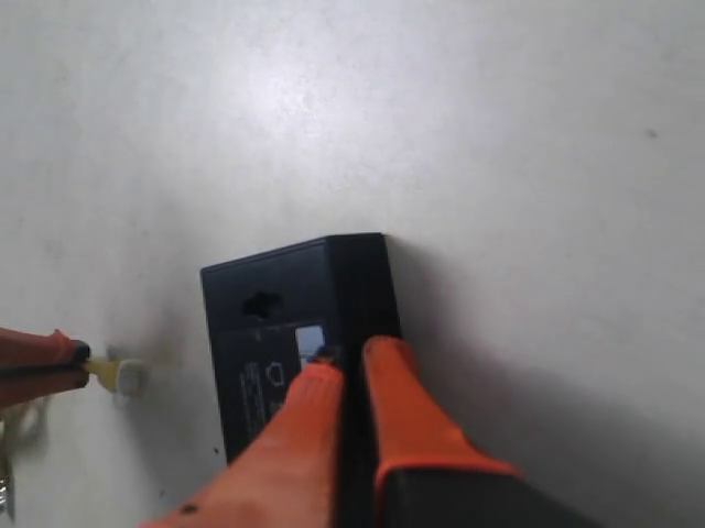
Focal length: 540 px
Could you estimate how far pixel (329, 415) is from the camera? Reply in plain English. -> Seen from the camera, pixel (329, 415) lies at a depth of 0.087m.
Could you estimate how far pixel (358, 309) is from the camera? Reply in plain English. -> Seen from the camera, pixel (358, 309) lies at a depth of 0.119m.
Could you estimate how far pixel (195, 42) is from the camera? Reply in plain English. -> Seen from the camera, pixel (195, 42) lies at a depth of 0.190m.
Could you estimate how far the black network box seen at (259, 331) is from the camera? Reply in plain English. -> Seen from the camera, the black network box seen at (259, 331) lies at a depth of 0.131m.
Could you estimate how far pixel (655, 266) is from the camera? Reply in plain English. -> Seen from the camera, pixel (655, 266) lies at a depth of 0.102m.
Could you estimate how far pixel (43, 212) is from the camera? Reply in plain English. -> Seen from the camera, pixel (43, 212) lies at a depth of 0.280m.
